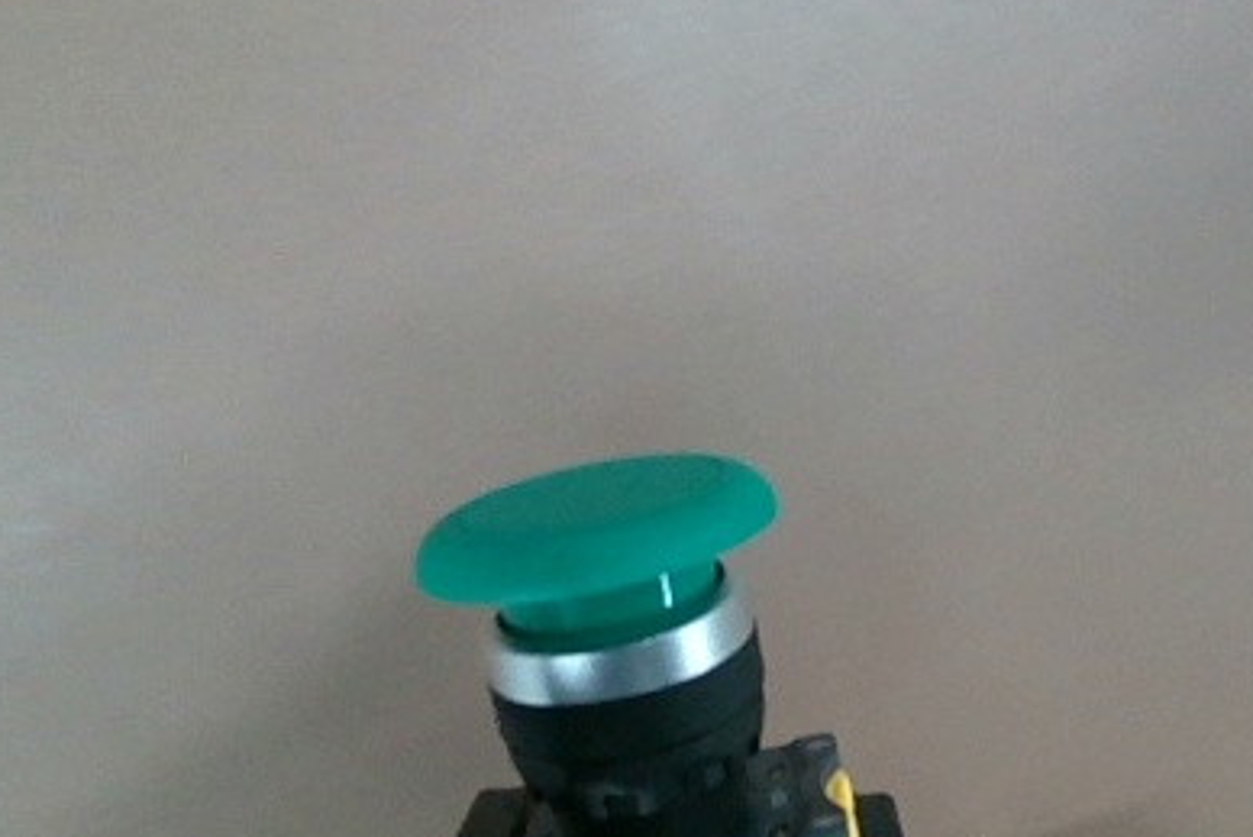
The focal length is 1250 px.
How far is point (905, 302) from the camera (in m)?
0.338
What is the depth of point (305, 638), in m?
0.341
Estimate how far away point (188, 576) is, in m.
0.335
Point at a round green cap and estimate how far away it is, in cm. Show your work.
Pixel: (589, 554)
Edge pixels: (424, 589), (769, 520)
Span in pixels = √((769 - 424)² + (589 - 520)²) = 352 px
Physical span ≈ 3.8 cm
Distance from the camera = focal length × physical span / span in pixels = 1250 × 3.8 / 352 = 13.5 cm
